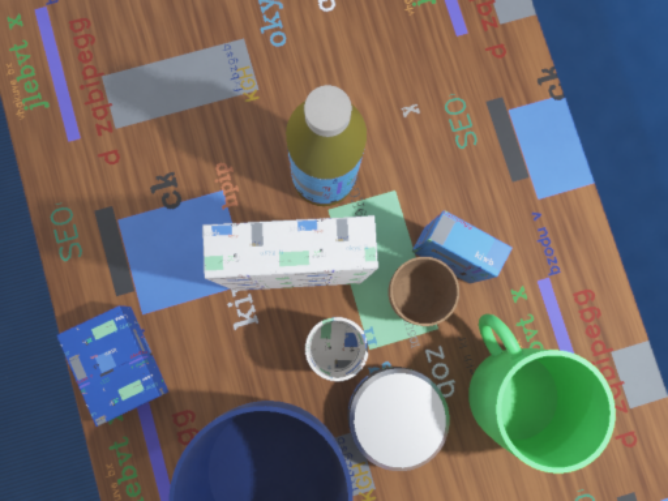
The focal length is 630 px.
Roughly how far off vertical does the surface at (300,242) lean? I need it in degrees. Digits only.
90
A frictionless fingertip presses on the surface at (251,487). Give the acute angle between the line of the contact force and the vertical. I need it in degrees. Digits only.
0
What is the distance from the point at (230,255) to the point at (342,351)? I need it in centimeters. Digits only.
18.7
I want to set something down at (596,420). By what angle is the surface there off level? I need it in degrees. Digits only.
90
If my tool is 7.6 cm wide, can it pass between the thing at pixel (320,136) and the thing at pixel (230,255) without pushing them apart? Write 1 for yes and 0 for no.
0
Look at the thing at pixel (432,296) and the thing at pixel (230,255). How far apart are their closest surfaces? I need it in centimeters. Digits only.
2.2
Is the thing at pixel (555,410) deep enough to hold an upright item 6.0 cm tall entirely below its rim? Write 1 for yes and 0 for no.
1
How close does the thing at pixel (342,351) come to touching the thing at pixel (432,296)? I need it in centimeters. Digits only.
3.3
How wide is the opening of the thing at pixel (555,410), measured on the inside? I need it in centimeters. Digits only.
8.2
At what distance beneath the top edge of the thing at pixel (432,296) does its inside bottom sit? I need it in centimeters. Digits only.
5.3
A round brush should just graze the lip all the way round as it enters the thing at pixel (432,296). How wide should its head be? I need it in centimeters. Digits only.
5.4
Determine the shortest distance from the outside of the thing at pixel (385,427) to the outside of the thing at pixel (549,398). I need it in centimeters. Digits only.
2.4
